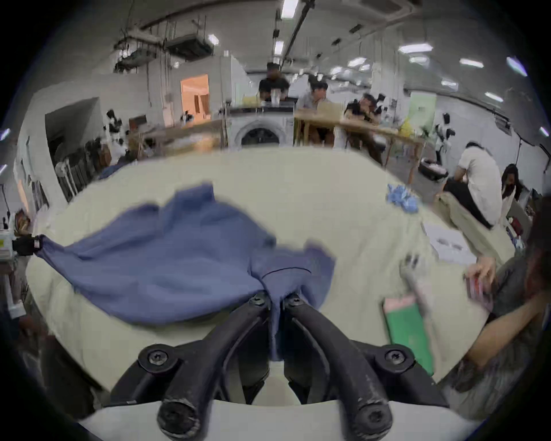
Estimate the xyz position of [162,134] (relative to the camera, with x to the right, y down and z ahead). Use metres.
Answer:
(-1.134, -0.867, 1.240)

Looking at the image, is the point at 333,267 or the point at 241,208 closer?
the point at 333,267

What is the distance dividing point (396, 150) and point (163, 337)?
4.88m

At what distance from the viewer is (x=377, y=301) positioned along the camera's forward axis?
19.8cm

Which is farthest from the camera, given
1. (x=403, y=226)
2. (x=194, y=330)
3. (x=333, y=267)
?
(x=403, y=226)

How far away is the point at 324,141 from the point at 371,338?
211.1cm

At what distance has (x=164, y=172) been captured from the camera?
1.928 feet

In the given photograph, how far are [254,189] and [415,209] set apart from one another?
1.652 ft

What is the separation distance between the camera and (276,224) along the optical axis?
33.3 centimetres

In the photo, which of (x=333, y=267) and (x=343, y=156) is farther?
(x=343, y=156)

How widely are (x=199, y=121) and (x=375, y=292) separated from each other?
1.69m

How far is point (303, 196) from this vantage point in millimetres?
421

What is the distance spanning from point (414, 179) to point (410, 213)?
260.5 centimetres

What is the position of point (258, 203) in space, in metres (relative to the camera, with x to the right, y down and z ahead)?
(-0.040, -0.041, 0.391)

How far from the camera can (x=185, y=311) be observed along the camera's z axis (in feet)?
0.41

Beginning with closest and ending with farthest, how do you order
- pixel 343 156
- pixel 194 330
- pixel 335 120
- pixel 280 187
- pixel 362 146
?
pixel 194 330
pixel 280 187
pixel 343 156
pixel 335 120
pixel 362 146

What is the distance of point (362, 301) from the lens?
0.659ft

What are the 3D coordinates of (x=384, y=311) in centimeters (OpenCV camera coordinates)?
(16.0, 13.3, 18.1)

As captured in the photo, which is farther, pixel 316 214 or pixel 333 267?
pixel 316 214

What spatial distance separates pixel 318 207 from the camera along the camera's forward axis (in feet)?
1.26

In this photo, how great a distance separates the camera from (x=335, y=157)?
707 millimetres

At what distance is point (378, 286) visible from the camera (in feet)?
0.71

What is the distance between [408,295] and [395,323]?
63 millimetres
